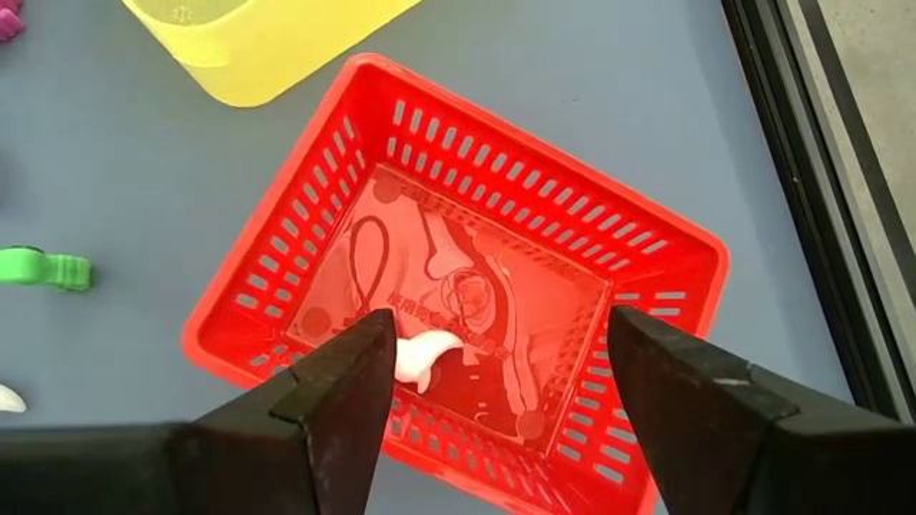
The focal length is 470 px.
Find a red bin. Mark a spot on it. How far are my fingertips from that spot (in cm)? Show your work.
Where the fingertips would meet: pixel (501, 338), depth ≈ 10.9 cm
Red bin: pixel (445, 186), depth ≈ 20.2 cm
Forward = object depth − fingertip depth = 20.2 − 10.9 = 9.3 cm
Right of the fingertips ≈ -1.5 cm
Down from the fingertips ≈ -5.0 cm
Straight-line distance = √(forward² + right² + down²) = √(9.3² + (-1.5)² + (-5.0)²) = 10.7 cm
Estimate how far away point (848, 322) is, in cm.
23.2
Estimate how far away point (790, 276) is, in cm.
23.8
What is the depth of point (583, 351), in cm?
20.7
